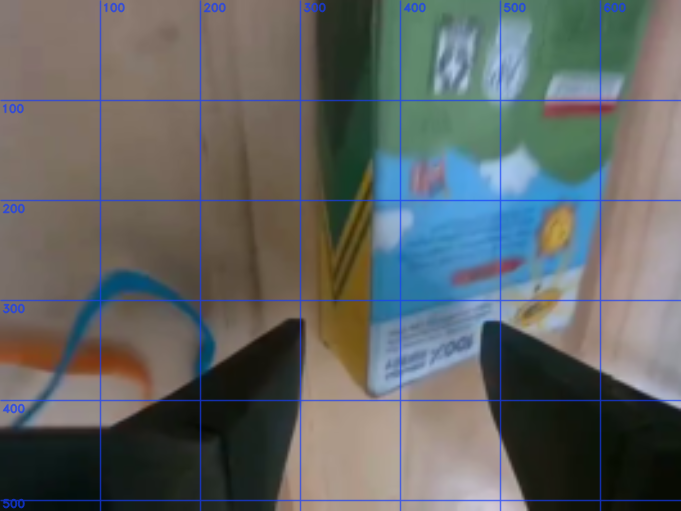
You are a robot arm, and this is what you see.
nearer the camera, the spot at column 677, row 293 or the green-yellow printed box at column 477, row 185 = green-yellow printed box at column 477, row 185
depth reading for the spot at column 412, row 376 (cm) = 11.1
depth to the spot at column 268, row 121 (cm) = 10.3
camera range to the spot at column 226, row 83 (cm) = 9.6
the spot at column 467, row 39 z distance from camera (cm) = 8.5
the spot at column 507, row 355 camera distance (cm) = 8.9
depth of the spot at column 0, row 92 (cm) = 8.1
